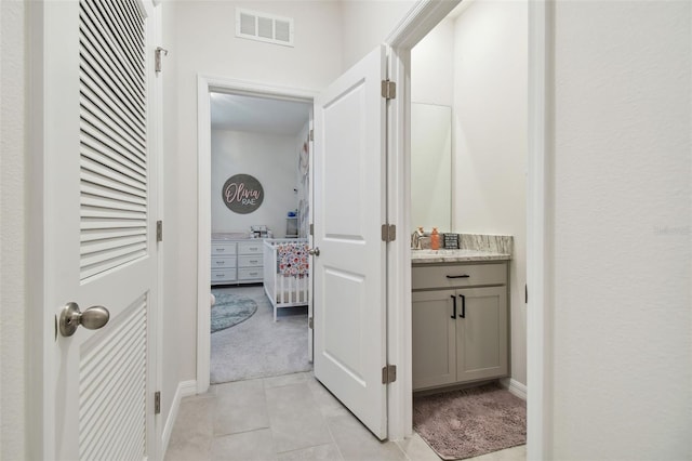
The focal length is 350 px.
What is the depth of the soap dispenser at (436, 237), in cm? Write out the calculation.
Endpoints: (435, 227), (435, 250)
Real size ≈ 17.3 cm
Apparent size = 250 - 227 = 23 px
Distance = focal length × real size / apparent size = 350 × 17.3 / 23 = 263.3 cm
